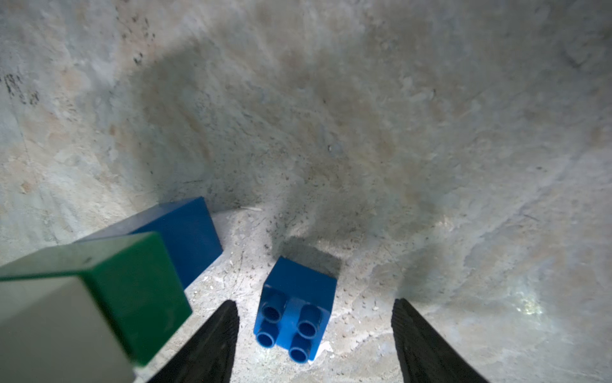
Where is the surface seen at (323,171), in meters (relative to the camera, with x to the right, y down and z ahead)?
(0.005, -0.007, 0.093)

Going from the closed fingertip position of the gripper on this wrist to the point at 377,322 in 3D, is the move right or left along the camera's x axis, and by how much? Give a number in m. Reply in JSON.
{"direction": "right", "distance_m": 0.033}

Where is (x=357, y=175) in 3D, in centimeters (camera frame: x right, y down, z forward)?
(1.9, -0.5, 9.0)

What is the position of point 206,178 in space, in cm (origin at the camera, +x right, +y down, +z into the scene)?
(-5.3, -0.5, 10.7)

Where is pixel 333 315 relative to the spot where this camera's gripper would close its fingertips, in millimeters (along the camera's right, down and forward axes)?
(11, 12, 19)

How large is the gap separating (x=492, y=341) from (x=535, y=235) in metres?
0.05

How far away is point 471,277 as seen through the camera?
9.1 cm

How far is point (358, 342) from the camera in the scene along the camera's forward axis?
0.12 metres

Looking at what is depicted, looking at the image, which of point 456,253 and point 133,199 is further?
point 133,199

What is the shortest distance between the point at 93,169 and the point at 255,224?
10.1cm

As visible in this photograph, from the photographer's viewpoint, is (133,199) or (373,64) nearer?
(373,64)

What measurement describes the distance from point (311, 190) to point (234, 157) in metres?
0.04

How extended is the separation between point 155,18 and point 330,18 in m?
0.07

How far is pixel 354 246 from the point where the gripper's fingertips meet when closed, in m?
0.03

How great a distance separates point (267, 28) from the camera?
0.268 ft

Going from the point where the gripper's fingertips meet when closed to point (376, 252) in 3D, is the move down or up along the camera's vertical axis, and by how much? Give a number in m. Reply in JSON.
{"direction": "up", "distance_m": 0.024}

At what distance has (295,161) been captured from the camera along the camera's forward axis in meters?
0.09

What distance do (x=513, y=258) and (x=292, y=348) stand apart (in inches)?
3.88

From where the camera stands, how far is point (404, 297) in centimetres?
10.1

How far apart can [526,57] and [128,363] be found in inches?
5.56

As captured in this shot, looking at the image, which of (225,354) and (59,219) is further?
(59,219)

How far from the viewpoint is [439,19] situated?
0.07 meters

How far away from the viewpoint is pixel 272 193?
101mm

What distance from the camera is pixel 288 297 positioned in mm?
93

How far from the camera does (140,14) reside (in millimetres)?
91
